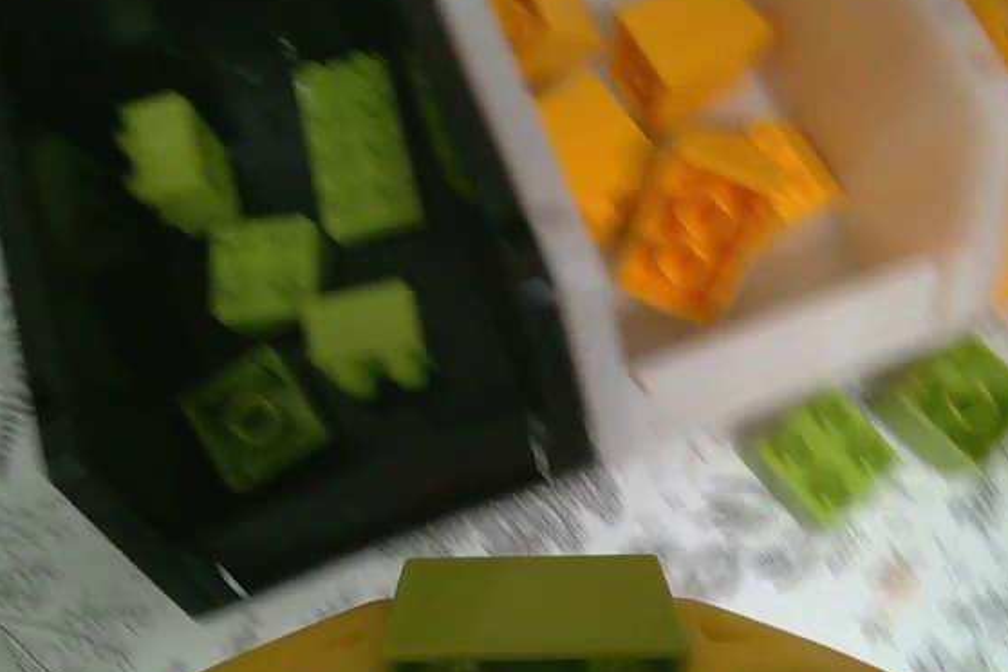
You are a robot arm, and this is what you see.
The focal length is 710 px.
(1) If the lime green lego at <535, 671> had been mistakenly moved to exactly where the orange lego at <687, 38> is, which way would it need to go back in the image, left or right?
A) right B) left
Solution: B
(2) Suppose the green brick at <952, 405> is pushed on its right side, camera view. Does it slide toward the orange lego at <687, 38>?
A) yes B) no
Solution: A
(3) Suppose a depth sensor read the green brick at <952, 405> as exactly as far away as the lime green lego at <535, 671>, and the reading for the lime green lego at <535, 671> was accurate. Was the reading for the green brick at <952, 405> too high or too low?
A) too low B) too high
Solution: A
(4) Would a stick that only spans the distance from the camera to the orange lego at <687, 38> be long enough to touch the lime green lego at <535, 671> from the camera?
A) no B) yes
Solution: B
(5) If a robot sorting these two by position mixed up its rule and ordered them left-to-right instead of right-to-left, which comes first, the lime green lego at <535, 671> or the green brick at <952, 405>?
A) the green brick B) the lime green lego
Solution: B
